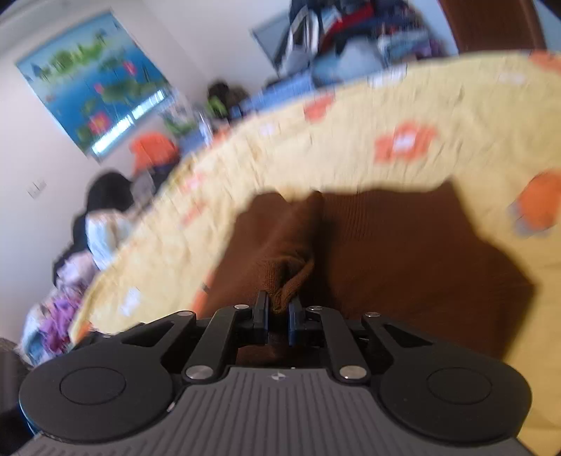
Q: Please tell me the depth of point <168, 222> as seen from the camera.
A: 60.9 centimetres.
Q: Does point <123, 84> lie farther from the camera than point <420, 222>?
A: Yes.
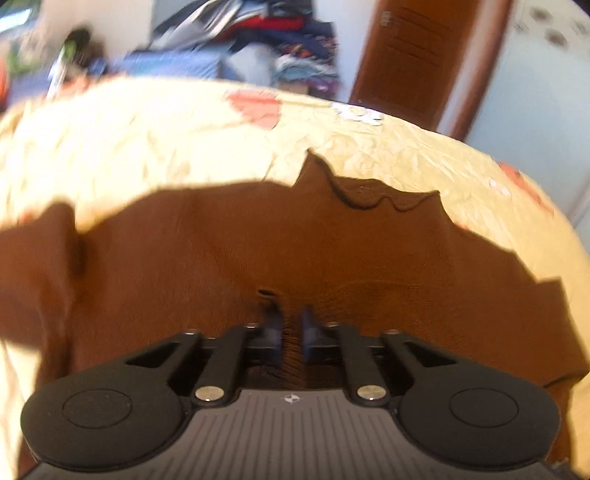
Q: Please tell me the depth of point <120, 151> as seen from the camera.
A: 24.7 centimetres.
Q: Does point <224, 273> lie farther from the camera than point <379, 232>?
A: No.
